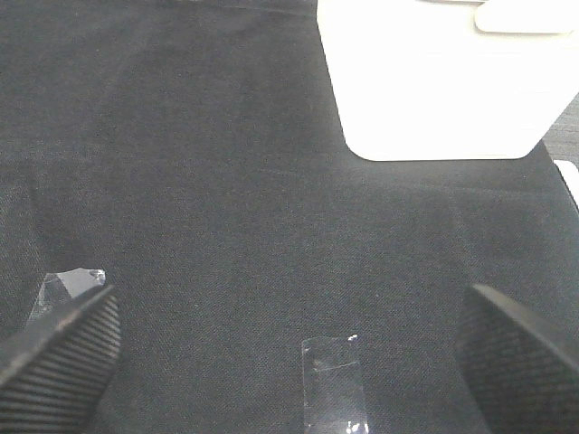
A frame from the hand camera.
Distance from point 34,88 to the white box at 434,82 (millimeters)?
435 millimeters
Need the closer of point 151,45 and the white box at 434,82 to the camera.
the white box at 434,82
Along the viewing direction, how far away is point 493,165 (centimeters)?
50 centimeters
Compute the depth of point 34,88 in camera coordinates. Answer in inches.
20 inches
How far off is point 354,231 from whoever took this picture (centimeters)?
43 centimeters
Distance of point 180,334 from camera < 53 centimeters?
yes
